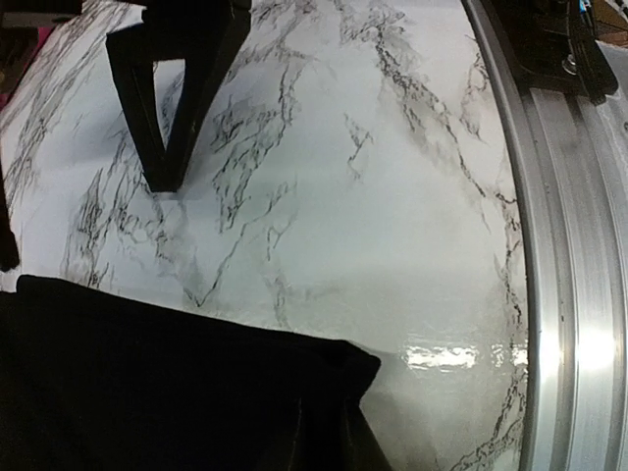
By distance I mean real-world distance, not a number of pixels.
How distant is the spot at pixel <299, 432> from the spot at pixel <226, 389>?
4.2 centimetres
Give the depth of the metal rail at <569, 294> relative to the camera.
10.2 centimetres
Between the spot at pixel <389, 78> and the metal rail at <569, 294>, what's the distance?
12.4 centimetres
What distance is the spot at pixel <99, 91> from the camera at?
19.0 centimetres
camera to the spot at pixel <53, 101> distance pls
20.7 centimetres
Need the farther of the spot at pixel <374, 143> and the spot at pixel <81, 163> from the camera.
The spot at pixel <81, 163>
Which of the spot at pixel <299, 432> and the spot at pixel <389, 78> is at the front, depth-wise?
The spot at pixel <299, 432>
